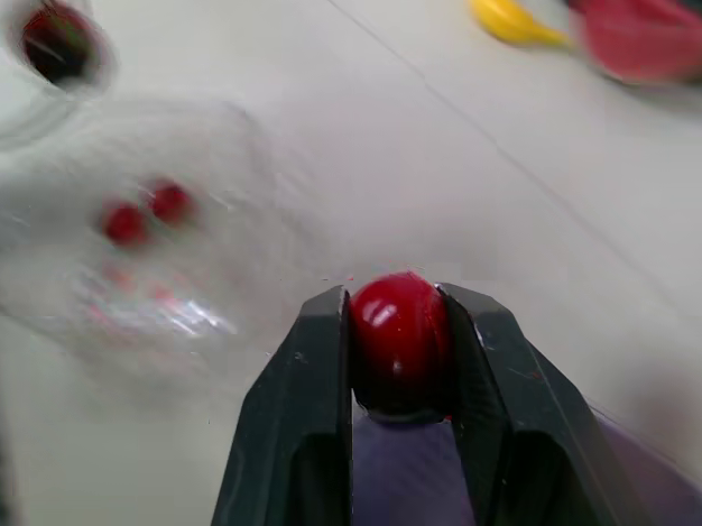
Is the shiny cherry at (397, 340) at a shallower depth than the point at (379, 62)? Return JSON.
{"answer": true}
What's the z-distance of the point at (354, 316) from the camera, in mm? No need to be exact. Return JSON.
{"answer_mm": 86}
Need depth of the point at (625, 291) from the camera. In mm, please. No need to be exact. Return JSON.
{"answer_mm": 286}
